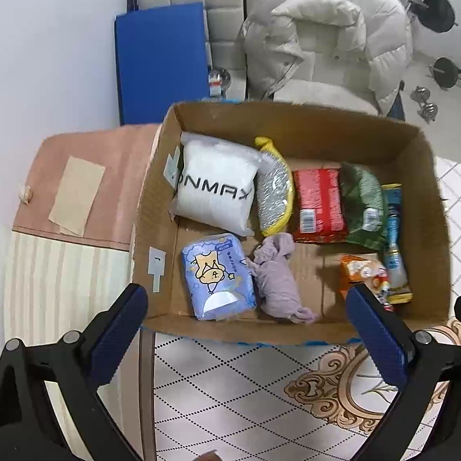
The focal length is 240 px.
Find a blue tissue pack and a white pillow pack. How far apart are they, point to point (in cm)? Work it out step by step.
Blue tissue pack: at (218, 278), depth ~ 27.5 cm
White pillow pack: at (216, 191), depth ~ 27.0 cm
Difference across the image ~ 10.0 cm
Depth difference = 27.5 - 27.0 = 0.5 cm
Total distance = sqrt(difference across the image**2 + depth difference**2) = sqrt(10.0**2 + 0.5**2) = 10.0 cm
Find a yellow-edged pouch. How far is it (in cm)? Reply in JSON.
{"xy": [276, 191], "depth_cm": 29.8}
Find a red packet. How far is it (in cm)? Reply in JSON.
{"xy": [319, 203], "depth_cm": 29.5}
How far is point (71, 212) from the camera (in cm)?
33.3
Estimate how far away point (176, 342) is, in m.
0.28
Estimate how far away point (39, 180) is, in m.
0.36
